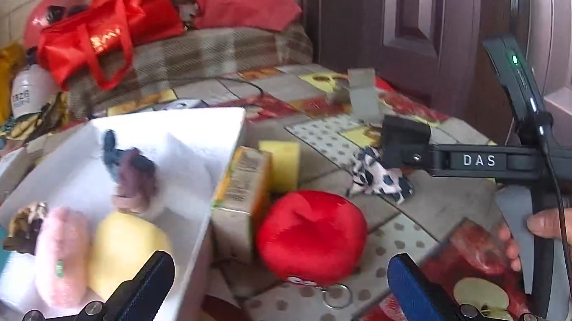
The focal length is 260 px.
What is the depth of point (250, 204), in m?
0.150
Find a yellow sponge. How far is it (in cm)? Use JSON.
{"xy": [127, 251], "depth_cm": 13.4}
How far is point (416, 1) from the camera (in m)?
0.528
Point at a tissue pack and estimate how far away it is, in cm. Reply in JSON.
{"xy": [244, 184], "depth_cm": 16.4}
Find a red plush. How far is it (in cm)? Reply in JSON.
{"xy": [311, 236], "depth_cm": 13.8}
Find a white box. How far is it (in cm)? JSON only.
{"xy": [204, 247], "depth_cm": 14.4}
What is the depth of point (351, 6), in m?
0.694
